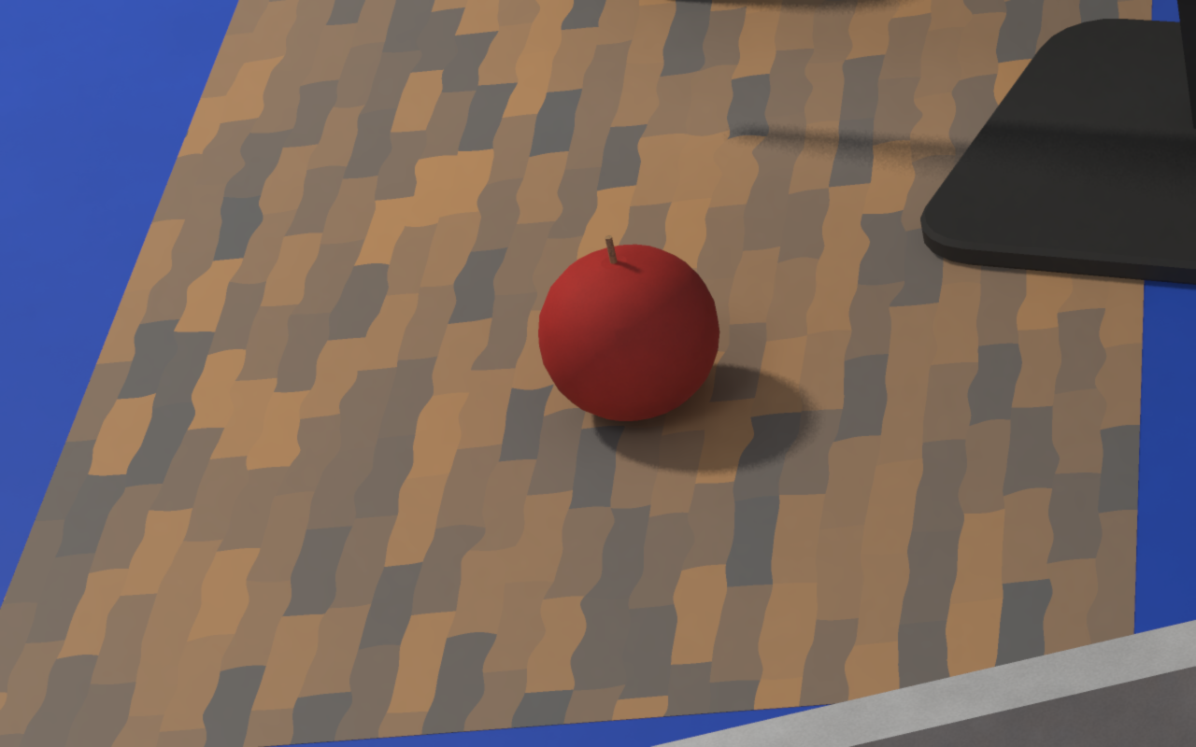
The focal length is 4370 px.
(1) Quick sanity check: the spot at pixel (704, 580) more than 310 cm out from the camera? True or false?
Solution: false
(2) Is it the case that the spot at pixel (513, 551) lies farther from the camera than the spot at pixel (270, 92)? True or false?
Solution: false
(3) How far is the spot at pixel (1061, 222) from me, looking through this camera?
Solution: about 158 cm
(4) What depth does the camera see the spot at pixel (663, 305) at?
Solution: about 151 cm
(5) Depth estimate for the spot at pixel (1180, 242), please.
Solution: about 156 cm
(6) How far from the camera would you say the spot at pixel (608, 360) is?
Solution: about 151 cm
